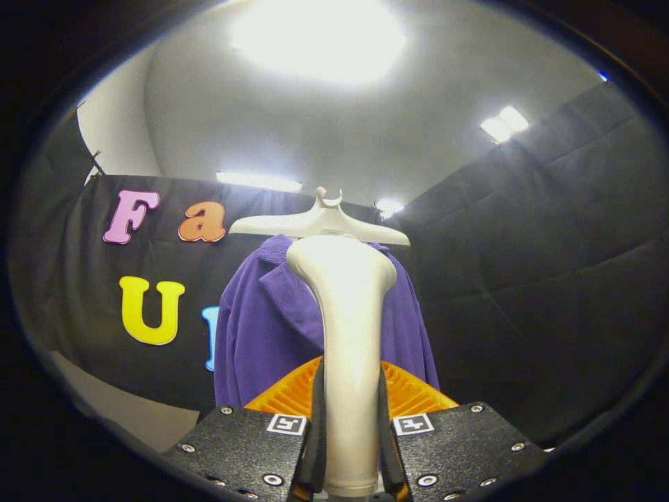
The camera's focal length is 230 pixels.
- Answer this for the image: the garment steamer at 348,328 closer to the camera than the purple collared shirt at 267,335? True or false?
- True
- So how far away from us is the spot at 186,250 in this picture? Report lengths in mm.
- 821 mm
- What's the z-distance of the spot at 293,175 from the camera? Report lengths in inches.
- 105.4 in
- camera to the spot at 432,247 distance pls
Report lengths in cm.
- 92.8 cm
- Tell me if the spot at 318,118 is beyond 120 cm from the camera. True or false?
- True
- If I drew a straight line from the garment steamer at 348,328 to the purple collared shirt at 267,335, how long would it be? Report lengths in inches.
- 8.8 in
